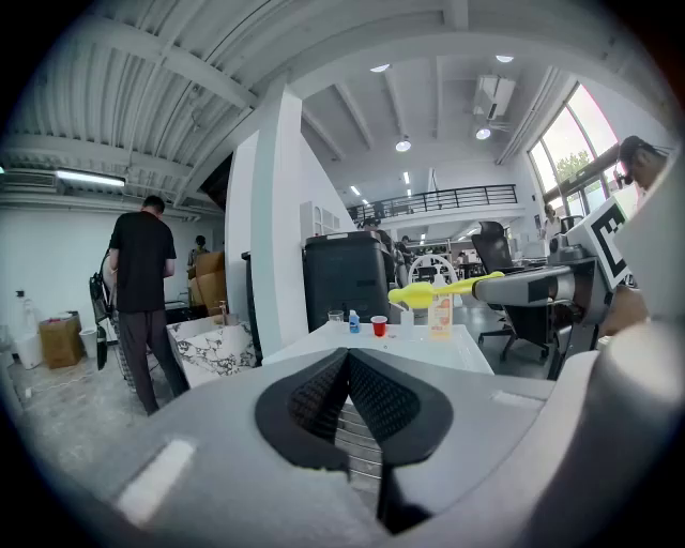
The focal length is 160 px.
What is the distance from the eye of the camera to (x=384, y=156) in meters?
5.066

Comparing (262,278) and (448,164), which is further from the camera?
(448,164)

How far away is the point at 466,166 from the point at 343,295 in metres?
6.567

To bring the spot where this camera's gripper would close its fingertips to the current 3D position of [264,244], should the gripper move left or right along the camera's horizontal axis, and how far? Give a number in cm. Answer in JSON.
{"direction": "left", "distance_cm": 45.0}

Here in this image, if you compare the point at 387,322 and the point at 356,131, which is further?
the point at 356,131

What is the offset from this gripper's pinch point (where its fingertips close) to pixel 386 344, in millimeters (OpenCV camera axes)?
(169, 280, 538)

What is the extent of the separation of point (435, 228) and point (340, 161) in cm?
438.6

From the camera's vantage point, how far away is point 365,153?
521.5cm

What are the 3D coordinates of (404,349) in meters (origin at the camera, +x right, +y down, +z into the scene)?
(0.247, 0.351, 0.622)

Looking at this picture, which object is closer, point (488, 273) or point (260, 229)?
point (260, 229)

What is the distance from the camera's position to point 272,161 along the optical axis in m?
0.810

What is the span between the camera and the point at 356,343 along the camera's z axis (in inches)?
26.63

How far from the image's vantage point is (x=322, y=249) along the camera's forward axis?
3.417 feet

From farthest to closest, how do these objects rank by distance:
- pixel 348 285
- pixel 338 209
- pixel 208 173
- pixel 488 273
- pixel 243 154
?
1. pixel 338 209
2. pixel 208 173
3. pixel 243 154
4. pixel 488 273
5. pixel 348 285

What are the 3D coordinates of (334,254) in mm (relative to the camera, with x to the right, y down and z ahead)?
(-72, -82, 1027)

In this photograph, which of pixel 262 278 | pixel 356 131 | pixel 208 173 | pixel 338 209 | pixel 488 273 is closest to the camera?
pixel 262 278

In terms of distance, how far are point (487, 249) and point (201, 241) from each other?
156.99 inches

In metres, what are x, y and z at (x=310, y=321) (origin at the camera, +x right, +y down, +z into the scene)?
(-0.237, 0.374, 1.057)

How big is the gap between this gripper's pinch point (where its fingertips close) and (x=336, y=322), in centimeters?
73.2

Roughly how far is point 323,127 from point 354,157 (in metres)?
1.705

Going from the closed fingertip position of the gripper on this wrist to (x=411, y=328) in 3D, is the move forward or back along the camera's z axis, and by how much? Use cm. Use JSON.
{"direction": "forward", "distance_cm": 52.0}

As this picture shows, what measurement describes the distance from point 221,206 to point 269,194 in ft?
8.028

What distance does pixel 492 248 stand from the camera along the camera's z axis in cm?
120.5

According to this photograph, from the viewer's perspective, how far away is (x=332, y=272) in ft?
3.372

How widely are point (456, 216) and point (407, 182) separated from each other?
2221mm

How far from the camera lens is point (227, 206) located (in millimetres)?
1422

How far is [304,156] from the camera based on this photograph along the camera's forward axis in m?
2.543
